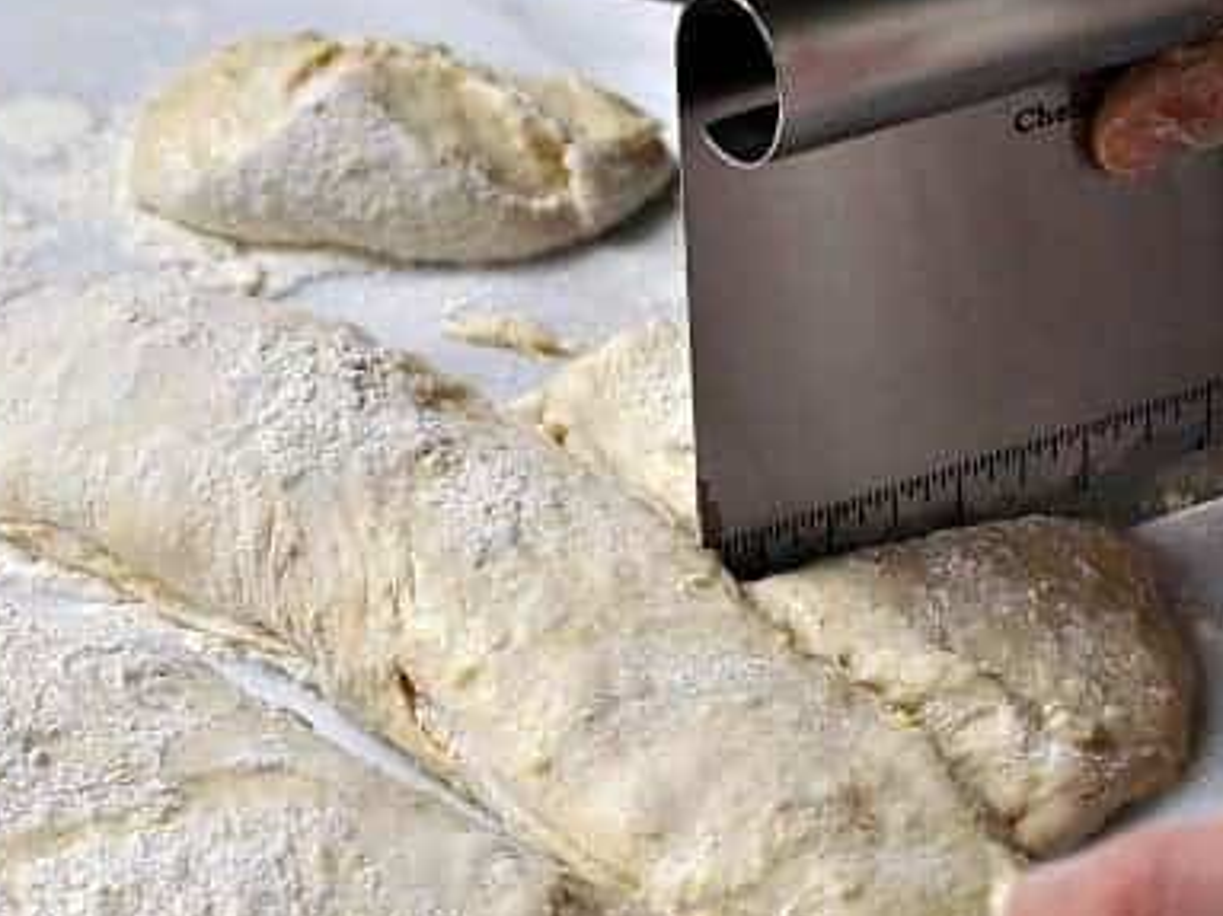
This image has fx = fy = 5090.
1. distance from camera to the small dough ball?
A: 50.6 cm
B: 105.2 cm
B
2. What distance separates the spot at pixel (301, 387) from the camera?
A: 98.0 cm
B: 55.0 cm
A
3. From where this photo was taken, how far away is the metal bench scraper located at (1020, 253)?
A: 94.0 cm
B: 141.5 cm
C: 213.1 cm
A
